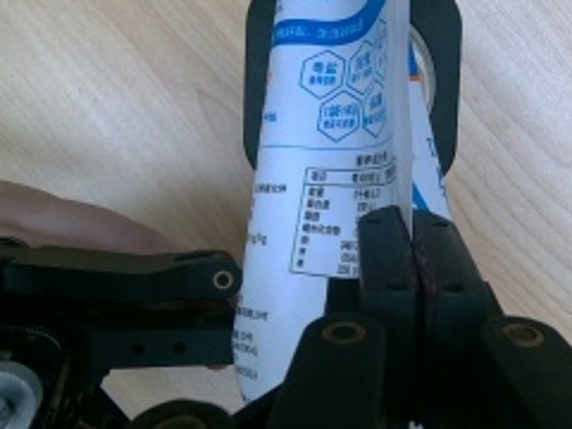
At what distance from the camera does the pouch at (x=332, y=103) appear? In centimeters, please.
12.8 centimeters
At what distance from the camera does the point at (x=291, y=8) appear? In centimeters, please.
14.2 centimeters
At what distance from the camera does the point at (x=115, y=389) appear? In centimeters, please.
28.2 centimeters
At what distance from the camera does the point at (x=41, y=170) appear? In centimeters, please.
28.2 centimeters
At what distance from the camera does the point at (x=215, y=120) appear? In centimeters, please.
26.7 centimeters
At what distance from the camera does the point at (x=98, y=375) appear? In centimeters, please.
13.8 centimeters
